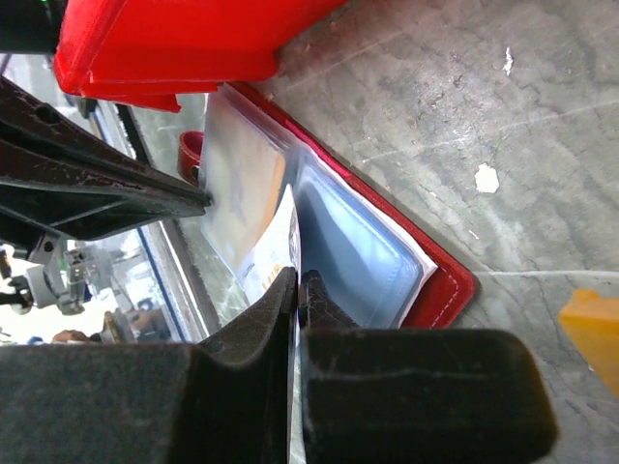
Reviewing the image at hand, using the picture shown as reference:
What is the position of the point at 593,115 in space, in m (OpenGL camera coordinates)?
(0.061, 0.025, -0.084)

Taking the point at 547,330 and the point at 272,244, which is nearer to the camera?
the point at 547,330

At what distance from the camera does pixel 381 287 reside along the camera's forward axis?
12.9 cm

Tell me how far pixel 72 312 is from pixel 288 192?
110.2 cm

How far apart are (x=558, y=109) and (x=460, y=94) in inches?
1.00

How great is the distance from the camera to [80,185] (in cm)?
17.4

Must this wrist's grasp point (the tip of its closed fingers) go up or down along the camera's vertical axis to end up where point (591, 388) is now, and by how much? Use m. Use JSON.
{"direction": "down", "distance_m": 0.024}

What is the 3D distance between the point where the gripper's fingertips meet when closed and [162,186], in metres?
0.095

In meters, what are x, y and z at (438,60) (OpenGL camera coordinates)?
(0.034, 0.048, -0.107)

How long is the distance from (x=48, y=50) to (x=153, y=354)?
47.8 cm

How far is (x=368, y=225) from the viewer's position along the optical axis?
130 mm

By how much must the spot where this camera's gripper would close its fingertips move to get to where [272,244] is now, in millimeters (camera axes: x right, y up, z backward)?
(-16, 10, -16)

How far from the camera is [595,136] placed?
84 millimetres

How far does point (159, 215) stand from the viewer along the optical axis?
0.209 meters

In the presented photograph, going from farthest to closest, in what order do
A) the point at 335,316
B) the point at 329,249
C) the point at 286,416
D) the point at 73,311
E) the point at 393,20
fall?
the point at 73,311 > the point at 329,249 > the point at 393,20 > the point at 335,316 > the point at 286,416

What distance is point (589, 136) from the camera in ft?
0.279

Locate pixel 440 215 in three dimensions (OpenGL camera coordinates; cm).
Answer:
(3.9, 0.4, -11.9)

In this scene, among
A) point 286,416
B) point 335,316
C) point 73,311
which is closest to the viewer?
point 286,416

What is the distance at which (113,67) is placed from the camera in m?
0.109

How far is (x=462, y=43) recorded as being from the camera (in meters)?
0.101

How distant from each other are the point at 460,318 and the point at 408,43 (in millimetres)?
87

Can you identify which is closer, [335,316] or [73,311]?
[335,316]

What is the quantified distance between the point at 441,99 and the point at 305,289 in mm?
69

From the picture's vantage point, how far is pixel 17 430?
3.0 cm

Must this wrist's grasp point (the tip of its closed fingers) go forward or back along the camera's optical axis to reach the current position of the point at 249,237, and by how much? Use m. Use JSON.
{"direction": "forward", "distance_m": 0.037}

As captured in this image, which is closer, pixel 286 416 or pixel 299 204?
pixel 286 416

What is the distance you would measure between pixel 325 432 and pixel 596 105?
0.092 metres
